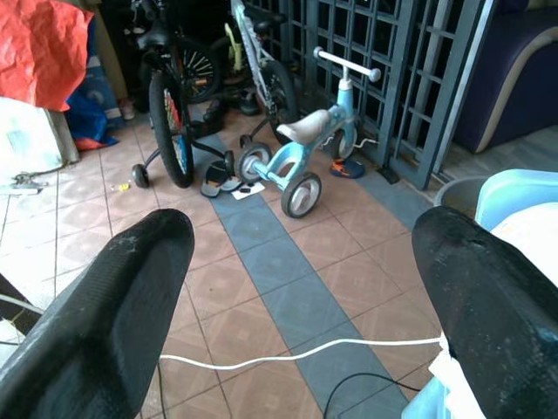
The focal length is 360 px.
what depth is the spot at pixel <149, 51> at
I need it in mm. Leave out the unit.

1322

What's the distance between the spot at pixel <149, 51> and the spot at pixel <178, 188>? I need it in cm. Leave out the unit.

52.3

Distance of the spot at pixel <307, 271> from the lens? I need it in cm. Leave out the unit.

110.1

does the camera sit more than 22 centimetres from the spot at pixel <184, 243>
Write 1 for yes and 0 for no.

0

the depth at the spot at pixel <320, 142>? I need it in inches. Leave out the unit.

52.4

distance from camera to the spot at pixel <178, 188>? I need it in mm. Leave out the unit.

1439

